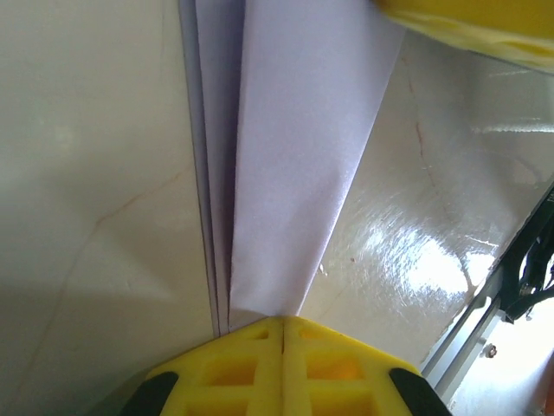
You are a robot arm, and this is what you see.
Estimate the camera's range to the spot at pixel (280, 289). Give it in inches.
Around 3.6 in.
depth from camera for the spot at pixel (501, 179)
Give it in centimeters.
About 19.1 cm.
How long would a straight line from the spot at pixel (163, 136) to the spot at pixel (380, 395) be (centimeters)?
Just about 5.8 cm.
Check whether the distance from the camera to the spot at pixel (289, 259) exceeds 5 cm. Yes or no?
Yes.
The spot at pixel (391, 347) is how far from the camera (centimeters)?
I'd estimate 14.7 cm.
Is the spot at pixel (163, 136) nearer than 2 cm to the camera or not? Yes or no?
No.
